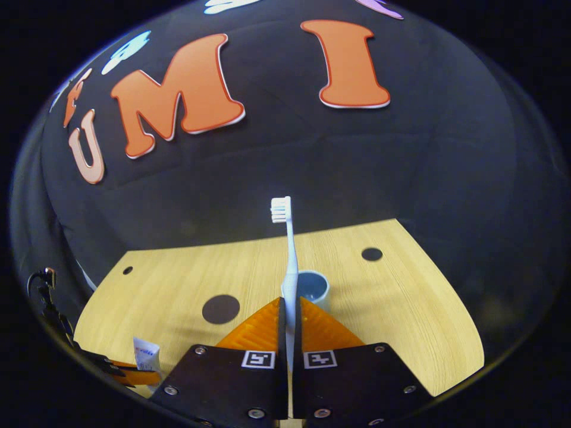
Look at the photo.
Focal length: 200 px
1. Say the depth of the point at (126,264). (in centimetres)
Approx. 54.8 centimetres
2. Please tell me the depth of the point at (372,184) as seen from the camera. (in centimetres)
Approx. 44.6 centimetres
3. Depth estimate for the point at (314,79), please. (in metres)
Approx. 0.285 metres
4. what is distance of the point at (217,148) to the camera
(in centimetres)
Approx. 38.2 centimetres
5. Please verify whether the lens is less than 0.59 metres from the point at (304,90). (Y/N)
Y
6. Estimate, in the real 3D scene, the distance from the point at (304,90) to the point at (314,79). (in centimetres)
Approx. 3.7 centimetres
